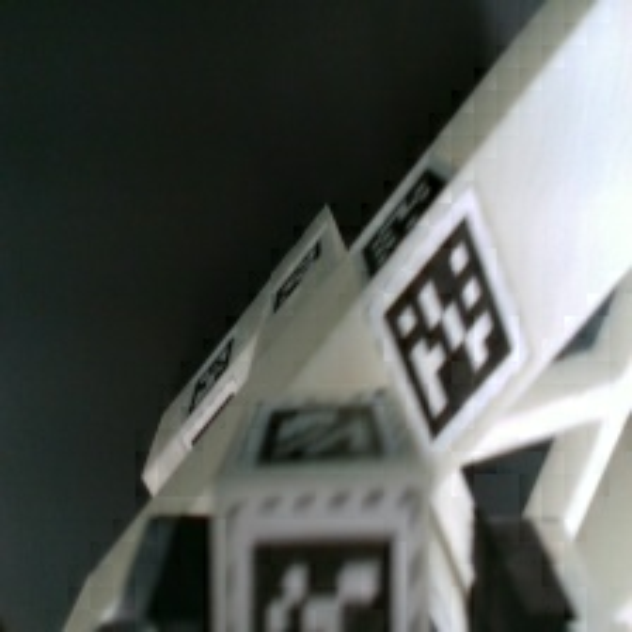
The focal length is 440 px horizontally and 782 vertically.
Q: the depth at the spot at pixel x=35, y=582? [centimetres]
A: 21.4
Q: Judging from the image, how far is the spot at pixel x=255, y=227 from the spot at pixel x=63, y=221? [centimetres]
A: 8.0
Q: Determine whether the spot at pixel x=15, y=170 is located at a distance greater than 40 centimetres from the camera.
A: no
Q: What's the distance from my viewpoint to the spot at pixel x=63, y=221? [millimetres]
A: 188
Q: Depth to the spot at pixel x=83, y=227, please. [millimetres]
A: 188
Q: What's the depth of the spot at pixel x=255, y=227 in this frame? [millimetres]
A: 188
